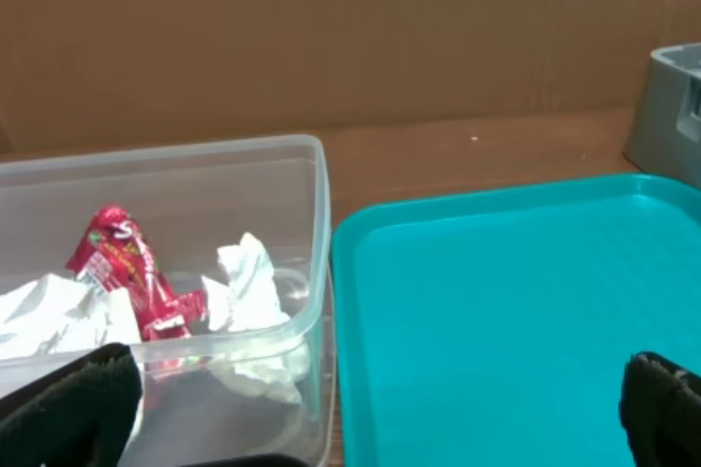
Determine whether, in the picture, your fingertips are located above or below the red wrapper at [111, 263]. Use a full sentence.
In the picture, the fingertips are below the red wrapper at [111, 263].

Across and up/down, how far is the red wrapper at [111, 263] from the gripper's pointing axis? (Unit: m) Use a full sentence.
The gripper should go 0.178 m to the left and 0.116 m down.

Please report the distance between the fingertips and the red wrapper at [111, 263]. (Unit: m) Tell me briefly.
0.296 m.

